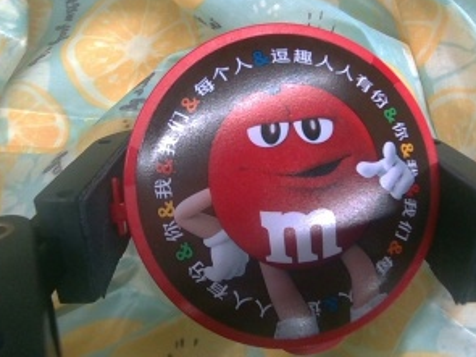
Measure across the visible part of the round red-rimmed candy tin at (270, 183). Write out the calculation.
Real size ≈ 5.9 cm
Edges: (128, 155), (435, 216)
Apparent size = √((435 - 128)² + (216 - 155)²) = 313 px
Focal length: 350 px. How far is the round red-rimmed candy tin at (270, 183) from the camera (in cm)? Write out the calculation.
Distance = focal length × real size / apparent size = 350 × 5.9 / 313 = 6.6 cm
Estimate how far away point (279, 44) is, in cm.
6.5
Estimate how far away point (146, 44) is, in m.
0.13
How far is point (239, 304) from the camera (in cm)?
6.1
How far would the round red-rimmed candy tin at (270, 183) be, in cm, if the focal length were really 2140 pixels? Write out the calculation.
Distance = focal length × real size / apparent size = 2140 × 5.9 / 313 = 40.3 cm
